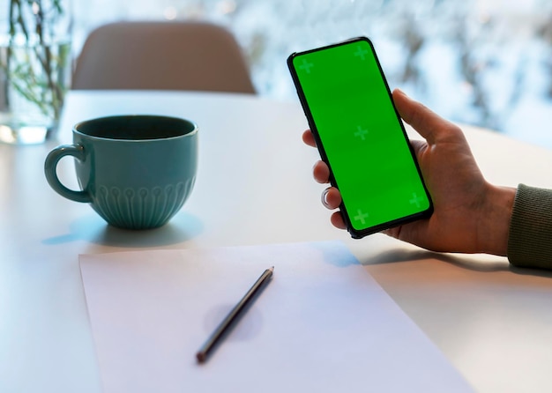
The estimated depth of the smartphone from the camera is 32.5 inches.
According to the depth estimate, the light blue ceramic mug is 31.6 inches from the camera.
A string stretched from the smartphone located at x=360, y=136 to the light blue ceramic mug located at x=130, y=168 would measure 7.6 inches.
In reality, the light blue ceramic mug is 5.0 inches wide.
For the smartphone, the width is 2.9 inches.
